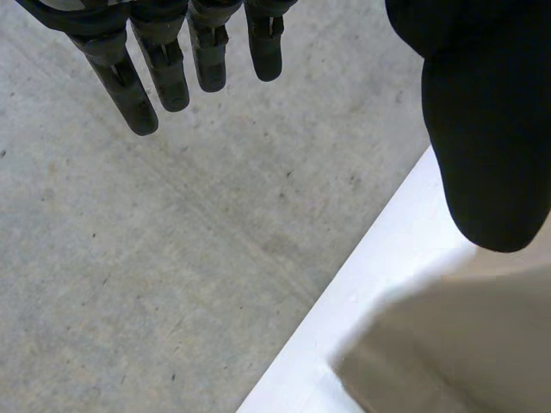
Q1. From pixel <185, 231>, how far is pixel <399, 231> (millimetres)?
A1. around 310 mm

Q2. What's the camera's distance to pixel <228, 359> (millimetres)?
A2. around 491 mm

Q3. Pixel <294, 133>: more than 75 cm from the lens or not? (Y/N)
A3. N

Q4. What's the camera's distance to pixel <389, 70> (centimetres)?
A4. around 67.1 cm

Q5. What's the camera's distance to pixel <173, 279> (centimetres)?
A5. around 49.4 cm

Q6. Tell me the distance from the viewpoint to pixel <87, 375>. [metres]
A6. around 0.444 m

